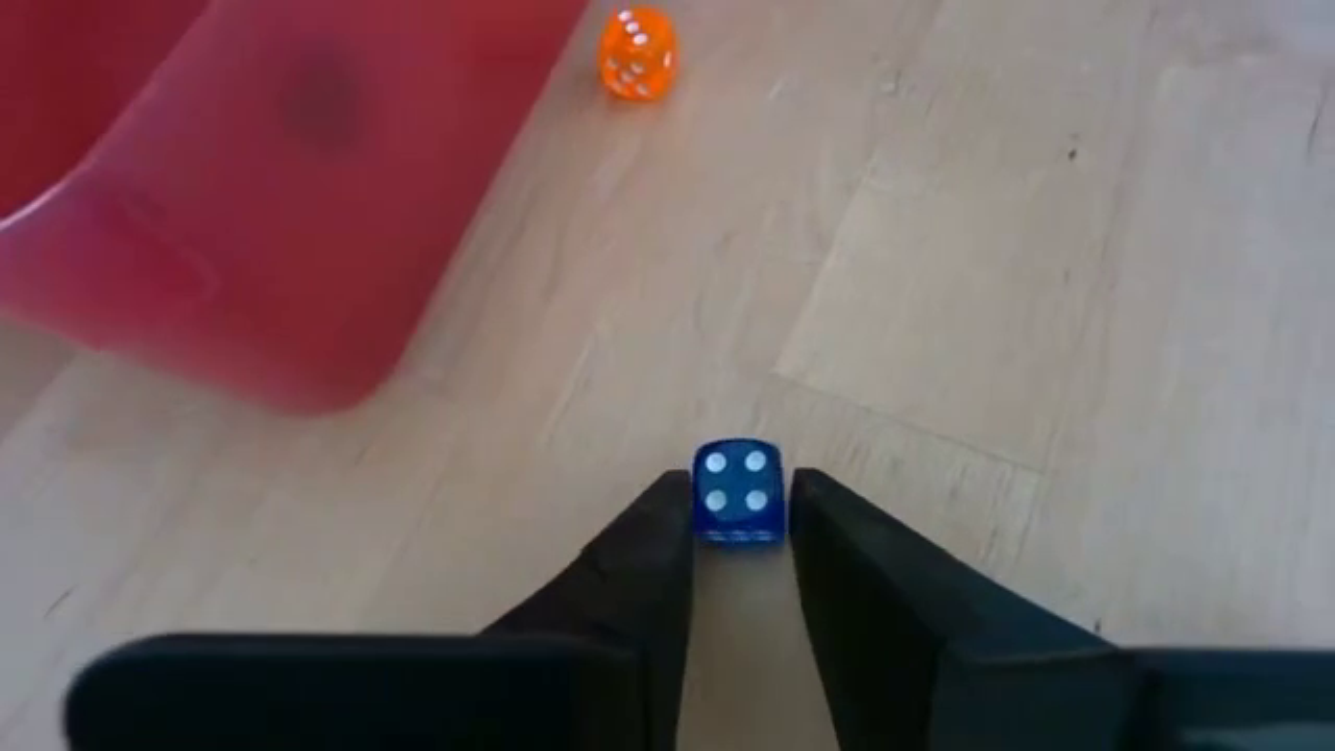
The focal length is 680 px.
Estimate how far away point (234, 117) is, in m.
0.081
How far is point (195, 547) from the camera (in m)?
0.128
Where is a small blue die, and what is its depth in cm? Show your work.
Position in the image: (735, 491)
Edges: (739, 439), (739, 545)
Apparent span = 545 - 439 = 106 px
Physical span ≈ 1.7 cm
Distance = focal length · physical span / apparent span = 680 · 1.7 / 106 = 10.9 cm
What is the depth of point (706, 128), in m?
0.148
